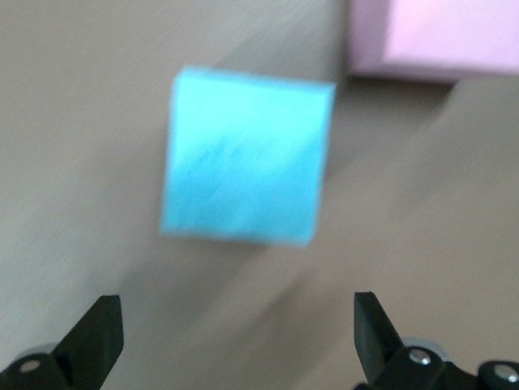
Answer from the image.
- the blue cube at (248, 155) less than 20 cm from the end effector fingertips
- yes
